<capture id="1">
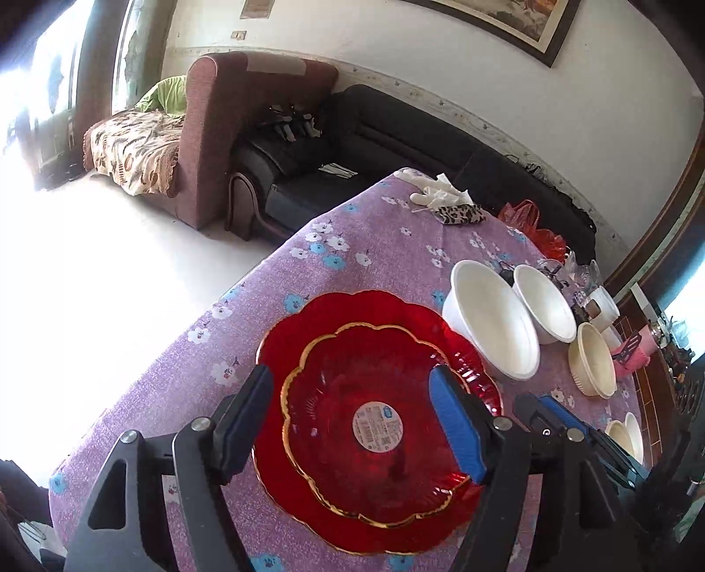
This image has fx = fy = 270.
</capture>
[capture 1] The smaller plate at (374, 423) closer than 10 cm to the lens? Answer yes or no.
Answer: No
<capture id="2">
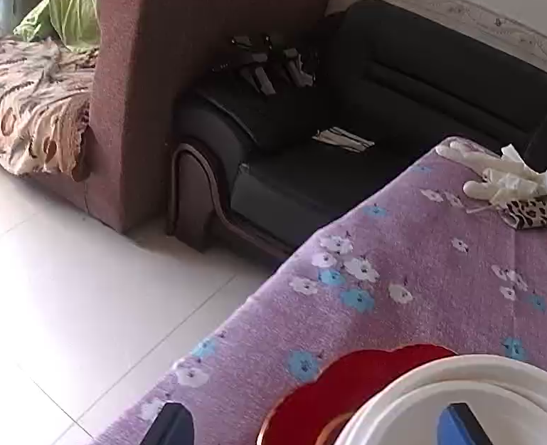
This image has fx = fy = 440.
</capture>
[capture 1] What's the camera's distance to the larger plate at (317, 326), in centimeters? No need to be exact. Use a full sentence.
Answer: The larger plate at (317, 326) is at a depth of 20 cm.
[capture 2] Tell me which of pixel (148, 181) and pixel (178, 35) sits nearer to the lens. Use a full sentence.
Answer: Out of pixel (148, 181) and pixel (178, 35), closest to the camera is pixel (178, 35).
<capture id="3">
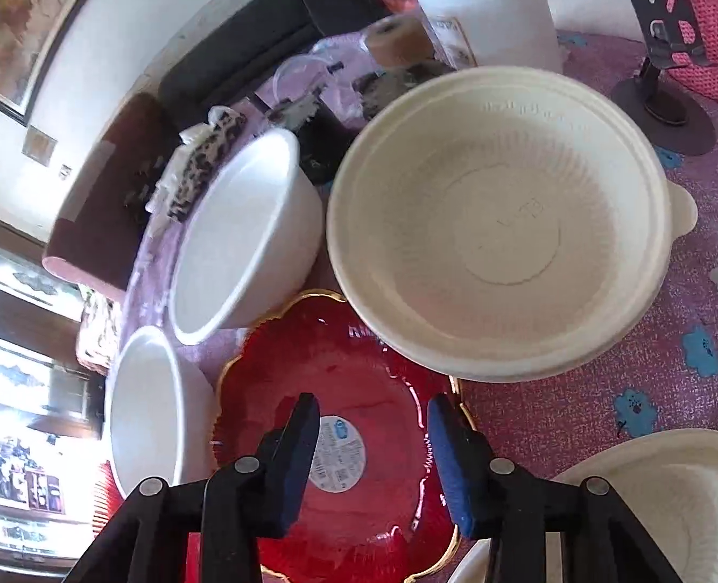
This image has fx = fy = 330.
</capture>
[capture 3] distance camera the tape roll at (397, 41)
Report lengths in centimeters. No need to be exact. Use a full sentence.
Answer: The camera is separated from the tape roll at (397, 41) by 14 cm.
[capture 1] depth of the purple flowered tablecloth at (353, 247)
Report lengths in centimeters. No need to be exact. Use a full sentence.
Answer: The camera depth at the purple flowered tablecloth at (353, 247) is 32 cm.
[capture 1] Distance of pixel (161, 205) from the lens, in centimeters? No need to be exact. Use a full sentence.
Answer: Along the camera's viewing axis, pixel (161, 205) is 121 cm out.
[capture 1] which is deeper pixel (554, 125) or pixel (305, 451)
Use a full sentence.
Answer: Of pixel (554, 125) and pixel (305, 451), the camera is farther from pixel (554, 125).
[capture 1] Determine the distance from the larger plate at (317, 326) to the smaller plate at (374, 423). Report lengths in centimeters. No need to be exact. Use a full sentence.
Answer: The estimated distance from the smaller plate at (374, 423) to the larger plate at (317, 326) is 9 cm.
